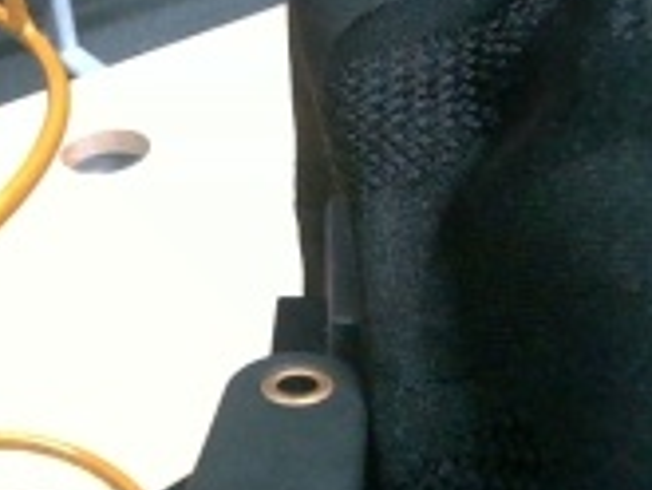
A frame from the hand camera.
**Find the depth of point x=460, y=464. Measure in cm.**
7.3cm.

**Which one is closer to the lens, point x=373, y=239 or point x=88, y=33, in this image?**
Point x=373, y=239.

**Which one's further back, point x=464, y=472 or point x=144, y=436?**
Point x=144, y=436.

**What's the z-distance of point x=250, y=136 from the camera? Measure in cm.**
48.9cm.

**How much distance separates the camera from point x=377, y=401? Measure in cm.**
8.0cm.

